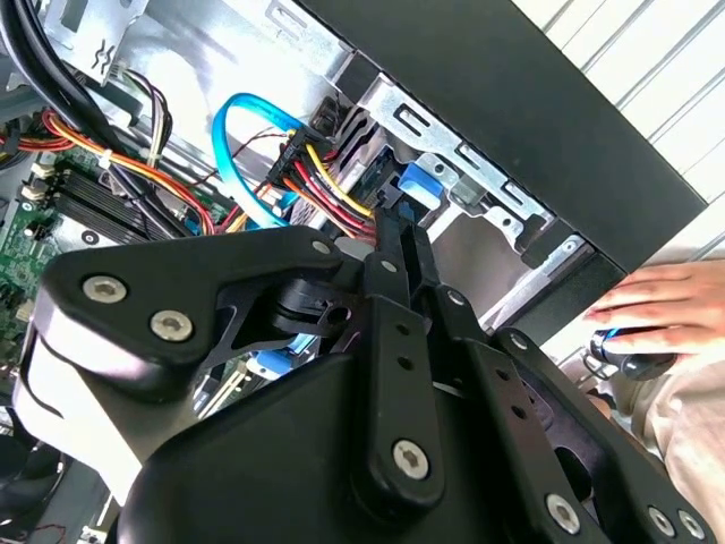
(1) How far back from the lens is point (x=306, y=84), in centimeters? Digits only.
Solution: 29.1
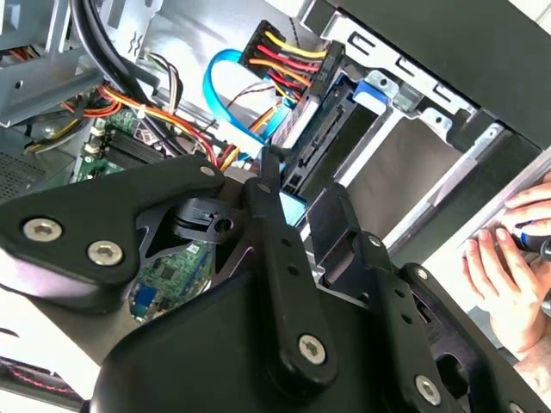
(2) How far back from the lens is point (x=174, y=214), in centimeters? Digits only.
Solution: 10.4
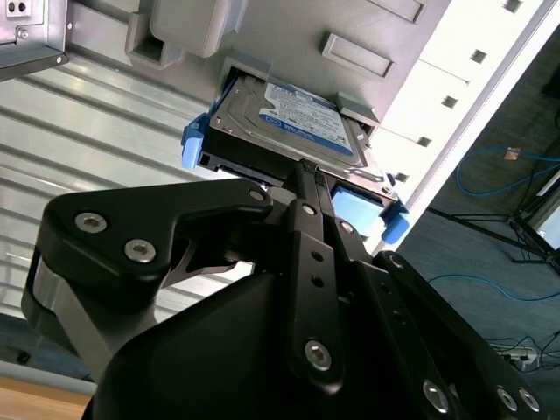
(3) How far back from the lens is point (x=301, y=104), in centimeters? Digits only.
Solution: 24.4
